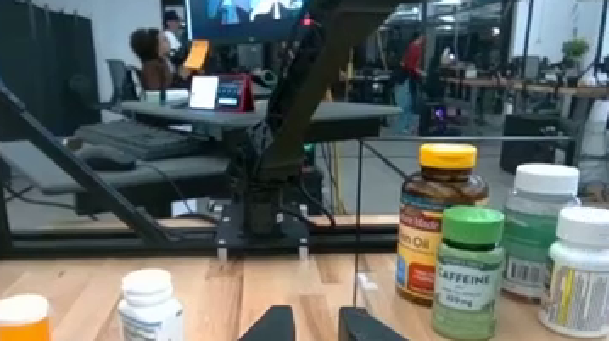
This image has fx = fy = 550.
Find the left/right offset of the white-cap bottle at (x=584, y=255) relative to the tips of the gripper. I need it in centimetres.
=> right 22.4 centimetres
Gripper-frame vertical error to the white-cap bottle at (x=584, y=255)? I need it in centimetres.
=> down 10.4 centimetres
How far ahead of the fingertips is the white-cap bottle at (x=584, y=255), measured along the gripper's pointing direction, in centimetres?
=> approx. 28.0 centimetres
